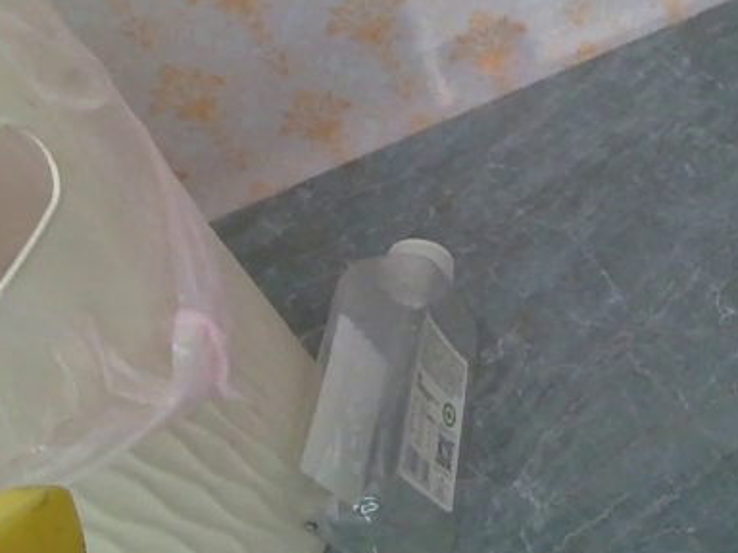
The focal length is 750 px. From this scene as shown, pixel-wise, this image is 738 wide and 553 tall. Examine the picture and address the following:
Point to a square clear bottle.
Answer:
[394,398]

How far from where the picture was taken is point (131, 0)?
0.500 m

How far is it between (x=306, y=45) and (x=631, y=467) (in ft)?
1.172

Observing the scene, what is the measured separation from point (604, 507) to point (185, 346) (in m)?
0.217

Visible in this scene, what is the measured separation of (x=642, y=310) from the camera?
16.05 inches

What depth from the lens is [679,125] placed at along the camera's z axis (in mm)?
471

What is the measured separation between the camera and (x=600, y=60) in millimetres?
540

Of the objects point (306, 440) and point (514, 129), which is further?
point (514, 129)

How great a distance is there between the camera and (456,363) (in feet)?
1.352

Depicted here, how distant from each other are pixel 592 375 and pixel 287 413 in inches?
6.38

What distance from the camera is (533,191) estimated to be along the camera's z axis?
1.615 ft

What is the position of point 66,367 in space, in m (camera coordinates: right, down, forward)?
(-0.091, 0.027, 0.240)

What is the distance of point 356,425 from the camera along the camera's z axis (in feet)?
1.158

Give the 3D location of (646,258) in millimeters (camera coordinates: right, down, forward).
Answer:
(163, -11, 425)

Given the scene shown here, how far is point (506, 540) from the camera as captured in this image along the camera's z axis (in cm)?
37.0

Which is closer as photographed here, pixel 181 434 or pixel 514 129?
pixel 181 434

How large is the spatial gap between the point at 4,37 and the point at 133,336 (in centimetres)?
10.0

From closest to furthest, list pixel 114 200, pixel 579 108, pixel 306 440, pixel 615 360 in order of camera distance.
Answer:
pixel 114 200
pixel 306 440
pixel 615 360
pixel 579 108
